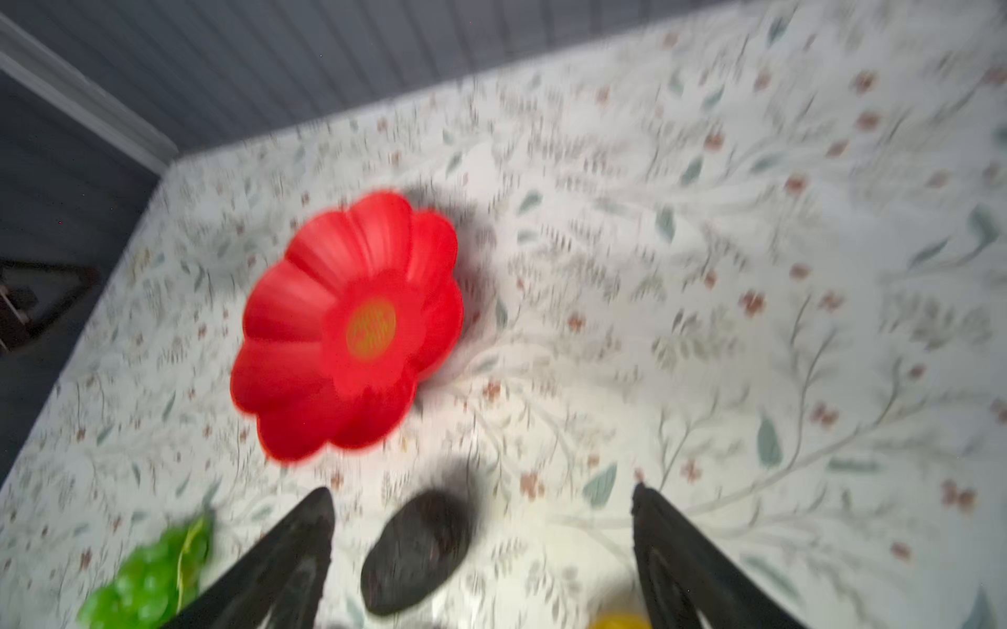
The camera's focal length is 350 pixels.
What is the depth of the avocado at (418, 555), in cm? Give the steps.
Physical span: about 5.2 cm
Opposite edges: (384, 527), (447, 580)
Span in pixels = sqrt((447 - 384)^2 + (580 - 527)^2) = 82 px
Distance from the camera = focal length * physical span / span in pixels = 350 * 5.2 / 82 = 22.2 cm
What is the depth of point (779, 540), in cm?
21.0
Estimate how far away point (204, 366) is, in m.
0.436
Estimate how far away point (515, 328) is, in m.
0.317
